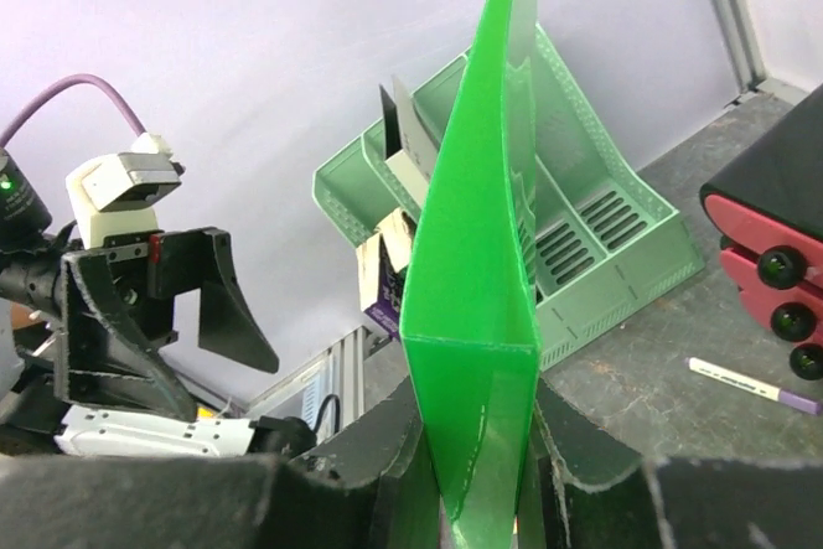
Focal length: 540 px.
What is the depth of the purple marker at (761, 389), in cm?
46.0
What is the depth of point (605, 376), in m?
0.580
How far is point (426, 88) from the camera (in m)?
0.660
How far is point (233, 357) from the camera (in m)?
0.439
